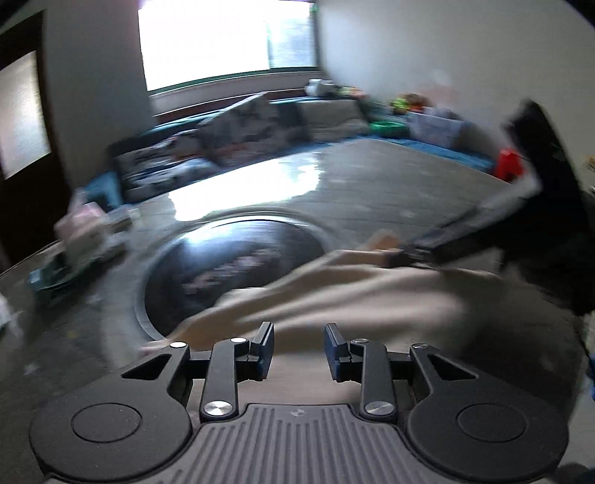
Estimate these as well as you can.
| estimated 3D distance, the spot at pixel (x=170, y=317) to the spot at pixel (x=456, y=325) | 26 centimeters |
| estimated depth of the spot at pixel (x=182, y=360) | 8 centimeters |
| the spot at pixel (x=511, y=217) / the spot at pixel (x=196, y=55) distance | 319 centimeters |
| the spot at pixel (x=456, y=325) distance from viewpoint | 18 centimeters |
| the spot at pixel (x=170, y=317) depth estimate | 25 centimeters |
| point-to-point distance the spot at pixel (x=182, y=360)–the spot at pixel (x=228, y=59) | 328 centimeters |
